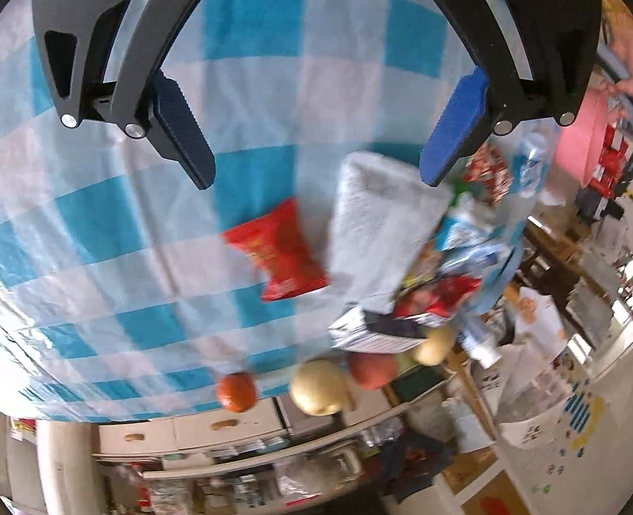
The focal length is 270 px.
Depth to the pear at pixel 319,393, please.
About 30.5 centimeters.

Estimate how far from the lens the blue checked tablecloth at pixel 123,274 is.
It's roughly 16.0 centimeters from the lens.

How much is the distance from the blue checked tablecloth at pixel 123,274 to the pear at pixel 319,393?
approx 26.1 centimeters

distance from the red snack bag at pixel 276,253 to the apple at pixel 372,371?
Around 25.2 centimeters.

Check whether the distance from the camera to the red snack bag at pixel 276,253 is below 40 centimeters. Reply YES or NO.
YES

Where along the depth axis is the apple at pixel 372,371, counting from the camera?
34.2 centimeters.

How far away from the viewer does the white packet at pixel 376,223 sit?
About 19.3 centimeters.

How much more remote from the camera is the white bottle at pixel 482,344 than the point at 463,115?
The white bottle at pixel 482,344 is 29.2 centimeters farther back.

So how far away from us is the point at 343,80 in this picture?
The camera is 13.7 centimeters from the point at 343,80.

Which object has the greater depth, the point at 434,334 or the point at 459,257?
That would be the point at 434,334.

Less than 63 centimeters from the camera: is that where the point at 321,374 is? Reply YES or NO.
YES

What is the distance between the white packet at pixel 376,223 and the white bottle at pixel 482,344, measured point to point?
About 32.9 centimeters, straight-line.

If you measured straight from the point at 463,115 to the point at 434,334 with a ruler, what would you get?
I get 36.7 centimeters.

